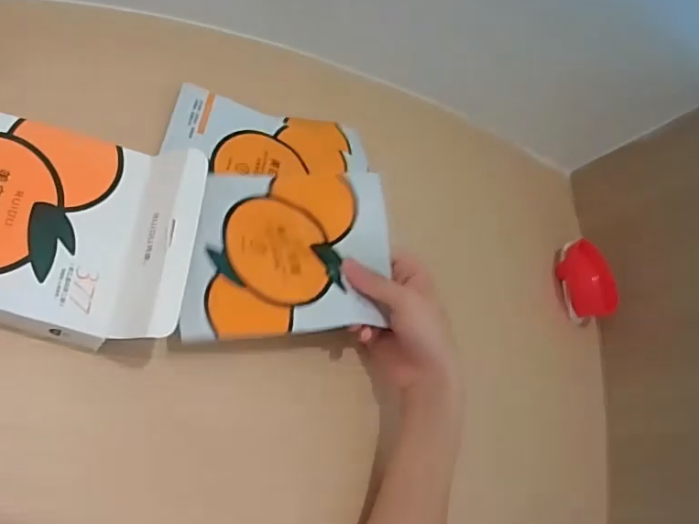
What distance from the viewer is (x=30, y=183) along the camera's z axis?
12.87 inches

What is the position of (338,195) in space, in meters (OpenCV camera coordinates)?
(-0.007, -0.056, 0.487)

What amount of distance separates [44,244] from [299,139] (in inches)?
10.04

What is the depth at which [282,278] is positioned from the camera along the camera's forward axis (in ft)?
1.330

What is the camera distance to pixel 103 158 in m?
0.362

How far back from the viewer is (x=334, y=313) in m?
0.416

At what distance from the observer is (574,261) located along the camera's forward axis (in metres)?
0.722

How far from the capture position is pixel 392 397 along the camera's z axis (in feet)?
1.489

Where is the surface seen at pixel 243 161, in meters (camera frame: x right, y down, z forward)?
(-0.082, -0.083, 0.459)

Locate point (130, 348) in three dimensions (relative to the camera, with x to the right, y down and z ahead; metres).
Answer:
(-0.148, 0.057, 0.358)

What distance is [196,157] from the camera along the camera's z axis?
0.369m

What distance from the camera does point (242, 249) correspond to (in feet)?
1.304

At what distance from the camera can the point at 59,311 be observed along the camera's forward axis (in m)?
0.310
